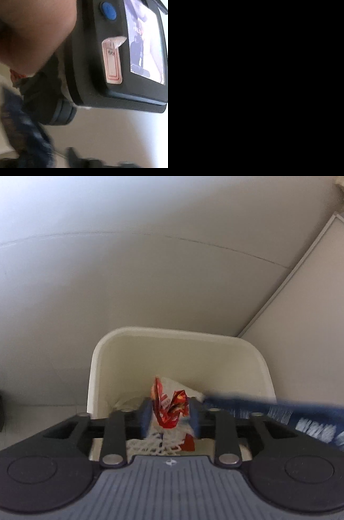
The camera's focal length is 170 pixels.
- the spot at pixel (x=18, y=146) depth from viewpoint: 0.109 metres
- the blue wrapper located at (x=29, y=134) camera distance: 0.110 metres
- camera depth of the spot at pixel (x=22, y=150): 0.107 metres
